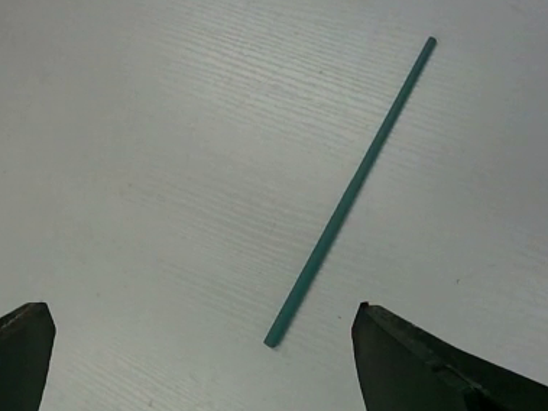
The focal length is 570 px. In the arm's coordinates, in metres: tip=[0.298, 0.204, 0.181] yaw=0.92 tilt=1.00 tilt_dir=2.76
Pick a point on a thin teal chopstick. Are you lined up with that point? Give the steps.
Thin teal chopstick: pixel (282, 321)
Where the gripper would land if it went straight down: (328, 300)
Gap right in the picture: about -0.025 m
Gap up in the picture: about -0.012 m
Picture right, in the arm's axes = (cos(yaw), sin(yaw)) = (cos(0.92), sin(0.92)) = (0.606, 0.796)
Picture up, in the arm's axes = (-sin(yaw), cos(yaw)) = (-0.796, 0.606)
Move = gap right * picture right + gap up * picture up = -0.025 * (0.606, 0.796) + (-0.012) * (-0.796, 0.606) = (-0.006, -0.027) m
Target = tip + move = (0.298, 0.204) + (-0.006, -0.027) = (0.292, 0.177) m
Length of the move = sqrt((-0.006)^2 + (-0.027)^2) = 0.028 m
Lined up (within 0.02 m)? 0.028 >= 0.02, so no
